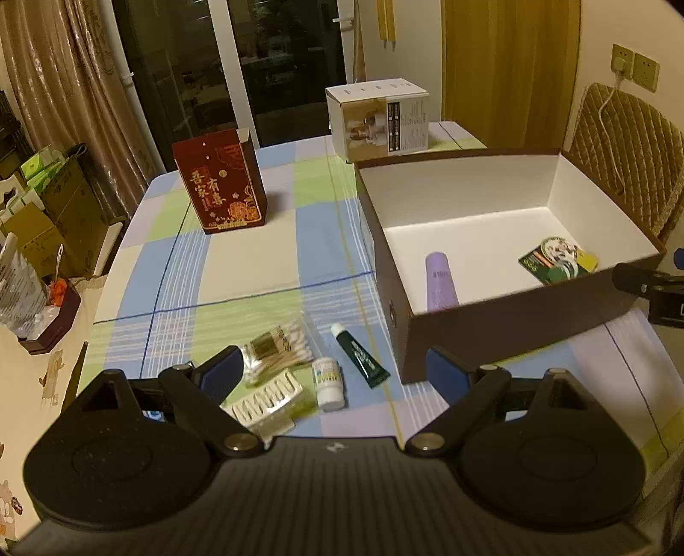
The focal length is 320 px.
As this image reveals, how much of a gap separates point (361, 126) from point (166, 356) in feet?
1.67

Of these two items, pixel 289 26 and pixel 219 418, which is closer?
pixel 219 418

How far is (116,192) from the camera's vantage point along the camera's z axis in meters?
1.31

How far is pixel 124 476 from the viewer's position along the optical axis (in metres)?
0.04

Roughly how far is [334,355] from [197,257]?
0.923ft

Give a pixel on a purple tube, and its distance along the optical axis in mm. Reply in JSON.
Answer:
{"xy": [440, 280], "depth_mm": 357}

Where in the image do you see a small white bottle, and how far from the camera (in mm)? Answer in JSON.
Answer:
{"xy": [328, 383], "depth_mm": 286}

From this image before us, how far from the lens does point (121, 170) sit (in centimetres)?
130.5

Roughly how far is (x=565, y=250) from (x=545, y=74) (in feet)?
2.20

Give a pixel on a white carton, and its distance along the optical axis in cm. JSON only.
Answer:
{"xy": [378, 118], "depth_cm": 55.5}

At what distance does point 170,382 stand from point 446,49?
835 millimetres

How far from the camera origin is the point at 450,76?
0.65 m

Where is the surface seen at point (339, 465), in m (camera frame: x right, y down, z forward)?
(0.001, 0.037, 0.054)

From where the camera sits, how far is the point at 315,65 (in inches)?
57.63

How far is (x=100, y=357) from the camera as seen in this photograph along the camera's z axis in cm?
35.3

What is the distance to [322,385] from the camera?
28.6cm

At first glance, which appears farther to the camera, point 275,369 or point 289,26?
point 289,26

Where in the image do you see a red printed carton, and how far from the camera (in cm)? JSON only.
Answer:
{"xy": [222, 182], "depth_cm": 44.0}

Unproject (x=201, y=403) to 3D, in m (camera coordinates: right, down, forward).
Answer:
(-0.035, 0.034, 0.073)

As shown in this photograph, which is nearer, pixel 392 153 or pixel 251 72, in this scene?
pixel 392 153

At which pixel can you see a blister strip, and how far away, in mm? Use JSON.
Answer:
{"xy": [267, 400], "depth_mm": 261}

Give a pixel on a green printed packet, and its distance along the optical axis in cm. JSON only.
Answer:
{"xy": [558, 261], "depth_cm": 37.4}

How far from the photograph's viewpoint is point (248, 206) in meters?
0.48
